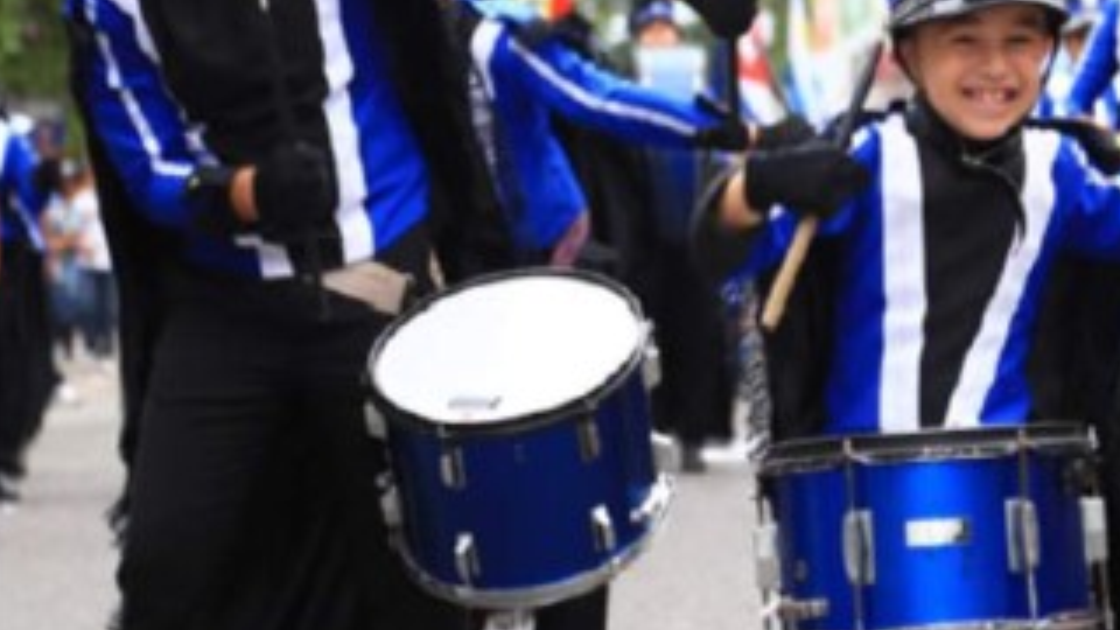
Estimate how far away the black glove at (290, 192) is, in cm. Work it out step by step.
Opposite edges: (296, 141), (296, 242)
Actual size ≈ 16.9 cm
Size in pixels = 242 - 141 = 101 px
Focal length ≈ 3830 px
Distance from the camera = focal length × actual size / size in pixels = 3830 × 16.9 / 101 = 640.9 cm
